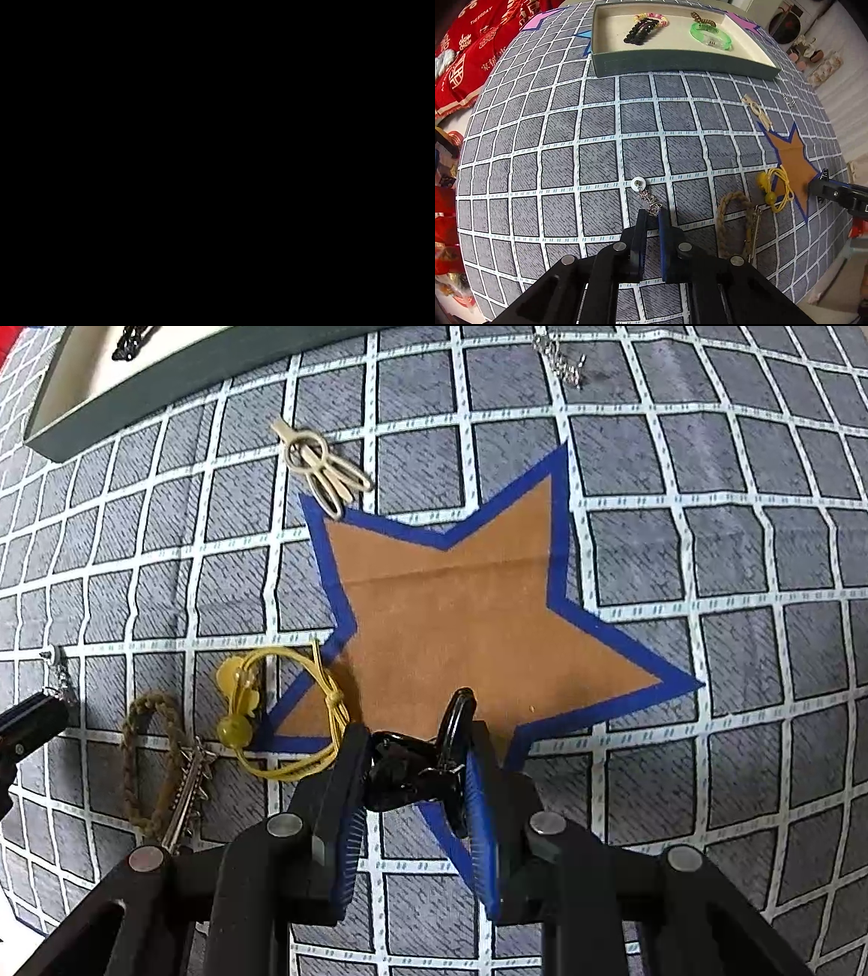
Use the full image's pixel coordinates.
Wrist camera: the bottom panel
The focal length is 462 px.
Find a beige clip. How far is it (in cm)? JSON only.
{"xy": [321, 468], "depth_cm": 17.7}
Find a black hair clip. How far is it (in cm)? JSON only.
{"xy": [417, 770], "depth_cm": 11.7}
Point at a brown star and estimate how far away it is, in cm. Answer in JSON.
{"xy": [462, 606], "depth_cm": 16.0}
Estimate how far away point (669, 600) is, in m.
0.145
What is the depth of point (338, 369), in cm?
18.9
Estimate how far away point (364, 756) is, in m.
0.105
